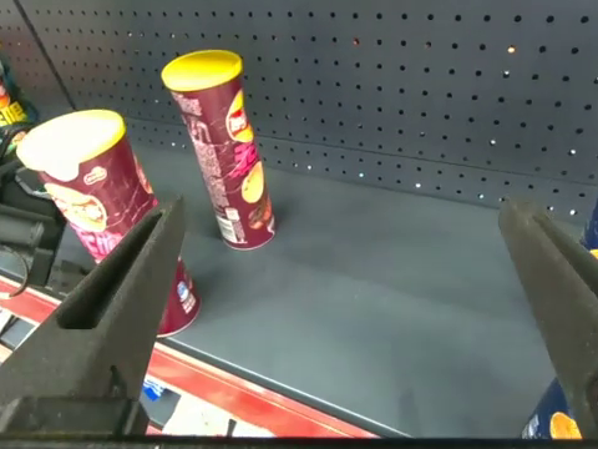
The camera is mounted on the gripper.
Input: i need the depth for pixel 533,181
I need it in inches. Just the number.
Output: 17.1
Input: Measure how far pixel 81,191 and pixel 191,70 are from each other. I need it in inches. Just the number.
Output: 5.6
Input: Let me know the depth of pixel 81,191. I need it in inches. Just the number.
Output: 10.7
